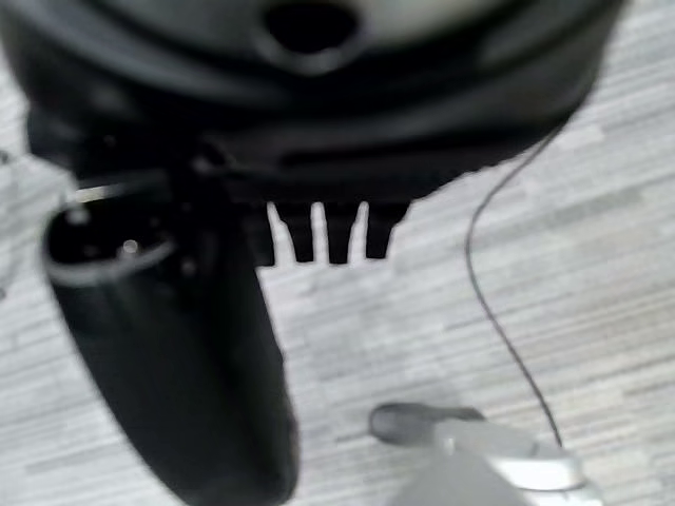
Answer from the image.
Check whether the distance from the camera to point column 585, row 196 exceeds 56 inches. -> no
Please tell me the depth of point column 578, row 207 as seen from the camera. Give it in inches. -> Somewhere near 24.2 inches.
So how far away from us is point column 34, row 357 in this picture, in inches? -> It's 28.9 inches away.
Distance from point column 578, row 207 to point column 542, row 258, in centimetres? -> ~12.5 centimetres
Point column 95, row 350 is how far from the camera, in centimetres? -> Close to 4.9 centimetres.
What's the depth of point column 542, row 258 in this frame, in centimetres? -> Roughly 60.8 centimetres from the viewpoint.
